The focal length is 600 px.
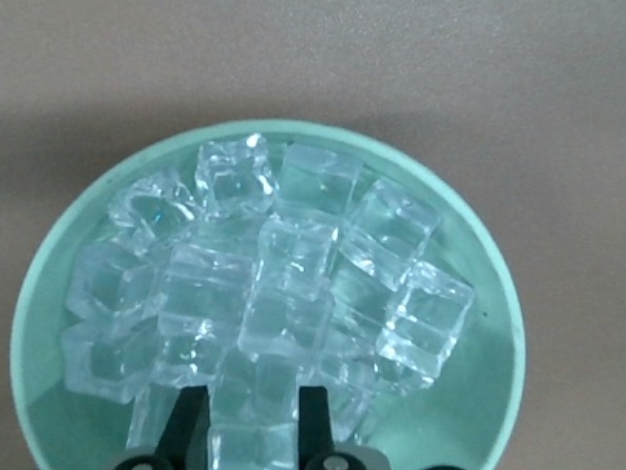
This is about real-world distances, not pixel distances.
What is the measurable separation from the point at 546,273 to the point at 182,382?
0.423 feet

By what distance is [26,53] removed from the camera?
0.18 meters

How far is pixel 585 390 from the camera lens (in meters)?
0.23

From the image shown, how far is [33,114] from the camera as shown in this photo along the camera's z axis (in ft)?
0.62

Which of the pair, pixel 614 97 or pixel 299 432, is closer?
pixel 299 432

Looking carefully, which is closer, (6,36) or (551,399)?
(6,36)

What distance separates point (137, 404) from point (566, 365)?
5.92 inches

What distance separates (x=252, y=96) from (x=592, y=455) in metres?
0.18

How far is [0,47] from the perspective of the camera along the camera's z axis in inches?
7.20

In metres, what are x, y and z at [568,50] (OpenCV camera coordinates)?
(0.083, -0.060, 0.194)

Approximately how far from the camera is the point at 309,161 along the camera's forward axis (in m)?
0.16

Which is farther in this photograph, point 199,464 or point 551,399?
point 551,399

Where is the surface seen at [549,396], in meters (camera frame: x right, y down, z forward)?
(0.087, 0.059, 0.224)

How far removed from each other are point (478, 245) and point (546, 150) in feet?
0.22

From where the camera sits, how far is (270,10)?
185mm

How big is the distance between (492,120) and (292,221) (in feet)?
0.26

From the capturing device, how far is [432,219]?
0.541 feet

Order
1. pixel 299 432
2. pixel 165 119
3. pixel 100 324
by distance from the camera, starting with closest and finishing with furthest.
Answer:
pixel 299 432, pixel 100 324, pixel 165 119

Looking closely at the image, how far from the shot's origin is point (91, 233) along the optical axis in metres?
0.16

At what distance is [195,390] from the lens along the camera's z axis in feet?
0.51

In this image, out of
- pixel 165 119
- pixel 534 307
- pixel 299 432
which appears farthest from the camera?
pixel 534 307

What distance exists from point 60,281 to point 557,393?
0.579 ft

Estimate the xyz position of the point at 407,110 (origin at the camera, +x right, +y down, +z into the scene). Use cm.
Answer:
(3.1, -4.1, 19.5)
